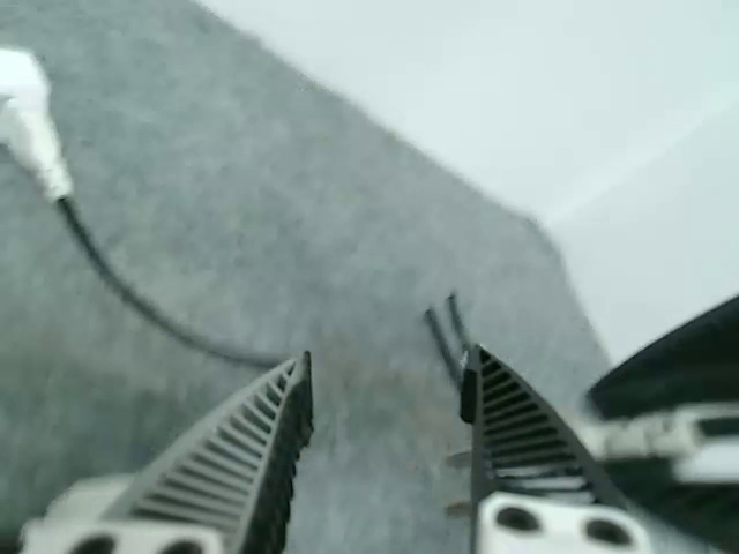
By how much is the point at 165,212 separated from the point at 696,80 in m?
0.518

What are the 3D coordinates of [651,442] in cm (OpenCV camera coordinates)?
(5.3, 3.0, 9.7)

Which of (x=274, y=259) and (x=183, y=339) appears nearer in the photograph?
(x=183, y=339)

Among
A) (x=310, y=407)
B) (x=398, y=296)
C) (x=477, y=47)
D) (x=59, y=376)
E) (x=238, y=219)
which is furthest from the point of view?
(x=477, y=47)

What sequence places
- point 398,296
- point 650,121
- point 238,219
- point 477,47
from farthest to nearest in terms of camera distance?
point 650,121 → point 477,47 → point 398,296 → point 238,219

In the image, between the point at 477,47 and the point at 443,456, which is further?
the point at 477,47

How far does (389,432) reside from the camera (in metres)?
0.225

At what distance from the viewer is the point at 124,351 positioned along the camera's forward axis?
6.72 inches

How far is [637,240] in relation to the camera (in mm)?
585

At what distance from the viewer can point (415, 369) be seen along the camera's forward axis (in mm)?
254

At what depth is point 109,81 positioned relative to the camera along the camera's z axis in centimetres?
21.5

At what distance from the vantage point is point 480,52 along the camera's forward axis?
0.434 metres

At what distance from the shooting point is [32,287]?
0.160 m

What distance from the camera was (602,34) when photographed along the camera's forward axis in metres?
0.444

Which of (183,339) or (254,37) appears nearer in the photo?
(183,339)

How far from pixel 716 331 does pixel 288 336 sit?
0.498ft

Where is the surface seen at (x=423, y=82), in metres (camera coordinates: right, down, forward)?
(0.048, -0.168, 0.446)

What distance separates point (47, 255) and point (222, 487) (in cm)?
12.1

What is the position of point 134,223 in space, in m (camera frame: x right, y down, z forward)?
(-0.085, -0.020, 0.192)

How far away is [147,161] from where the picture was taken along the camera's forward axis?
0.209 m

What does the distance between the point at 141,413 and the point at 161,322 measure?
0.106 feet

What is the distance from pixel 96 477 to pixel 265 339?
0.075 meters

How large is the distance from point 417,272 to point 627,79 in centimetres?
33.6
